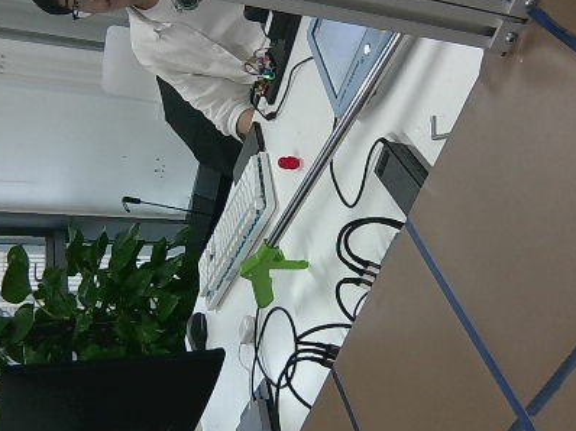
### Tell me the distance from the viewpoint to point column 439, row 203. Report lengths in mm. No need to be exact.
Somewhere near 640 millimeters.

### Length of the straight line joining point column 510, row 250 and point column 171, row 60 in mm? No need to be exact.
That's roughly 1271 millimeters.

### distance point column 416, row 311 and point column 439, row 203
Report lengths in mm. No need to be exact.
About 113 millimeters, straight-line.

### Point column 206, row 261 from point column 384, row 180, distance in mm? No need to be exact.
Estimated: 821 millimeters.

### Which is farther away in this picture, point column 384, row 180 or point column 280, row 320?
That would be point column 280, row 320.

